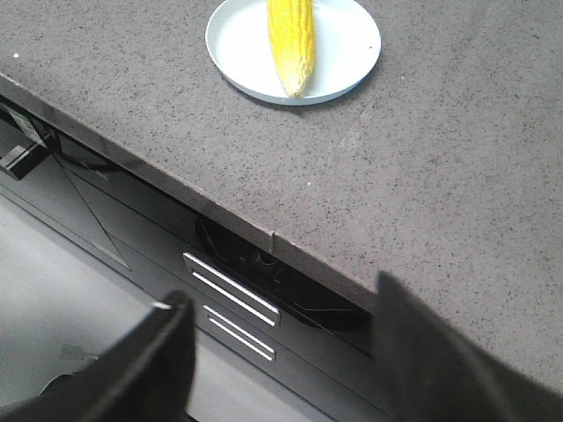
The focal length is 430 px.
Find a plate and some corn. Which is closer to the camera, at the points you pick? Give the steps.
Plate: pixel (347, 32), depth ≈ 49.4 cm
Corn: pixel (290, 17), depth ≈ 43.1 cm
Comparison: 43.1 < 49.4
Answer: corn
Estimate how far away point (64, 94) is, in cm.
43.3
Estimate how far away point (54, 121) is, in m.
0.451
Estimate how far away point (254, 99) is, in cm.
44.1
